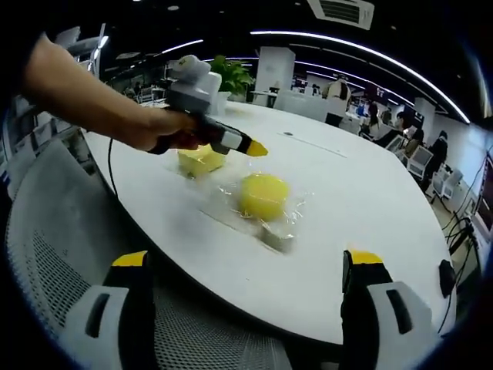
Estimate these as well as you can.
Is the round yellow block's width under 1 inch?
No
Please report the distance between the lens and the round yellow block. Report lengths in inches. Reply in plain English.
From the viewpoint of this photo, the round yellow block is 9 inches away.
